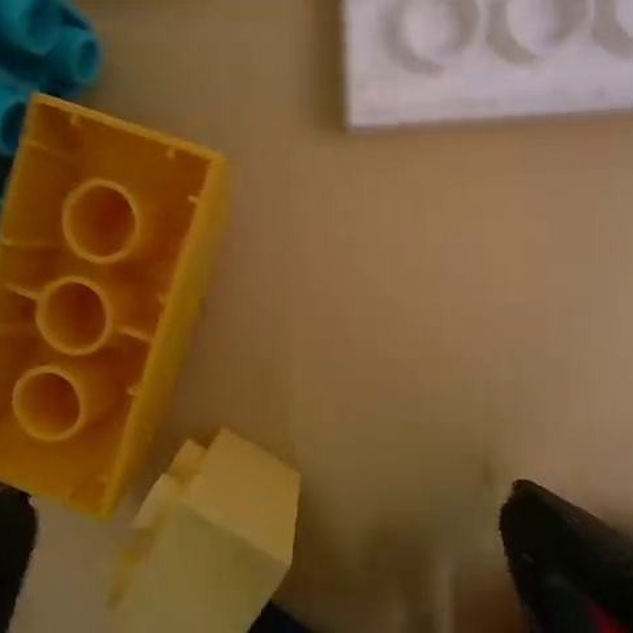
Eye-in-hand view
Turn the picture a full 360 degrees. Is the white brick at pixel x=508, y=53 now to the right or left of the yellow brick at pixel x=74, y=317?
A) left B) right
B
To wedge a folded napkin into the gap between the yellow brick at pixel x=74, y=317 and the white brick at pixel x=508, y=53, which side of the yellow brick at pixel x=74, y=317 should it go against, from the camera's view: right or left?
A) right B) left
A
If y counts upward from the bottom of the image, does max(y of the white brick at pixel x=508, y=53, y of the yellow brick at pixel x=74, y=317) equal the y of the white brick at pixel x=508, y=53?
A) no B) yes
B
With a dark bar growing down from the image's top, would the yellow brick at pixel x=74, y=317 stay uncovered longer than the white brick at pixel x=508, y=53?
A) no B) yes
B
